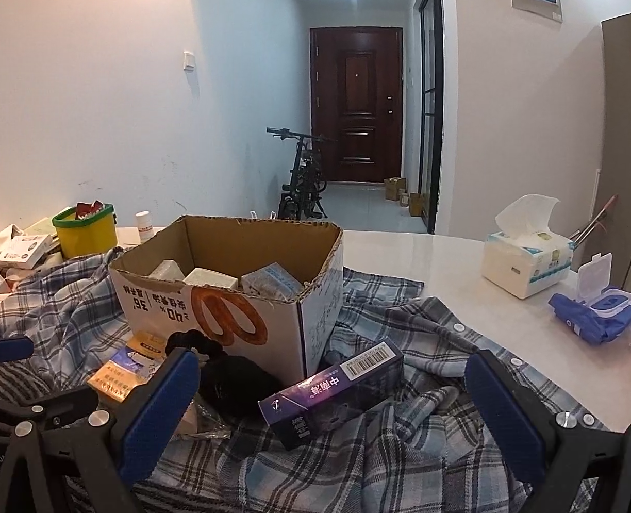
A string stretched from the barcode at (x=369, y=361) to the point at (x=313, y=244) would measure 15.5 cm.
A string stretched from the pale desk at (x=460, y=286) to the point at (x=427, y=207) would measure 249.9 cm.
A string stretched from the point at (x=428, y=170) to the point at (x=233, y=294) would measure 281.1 cm.
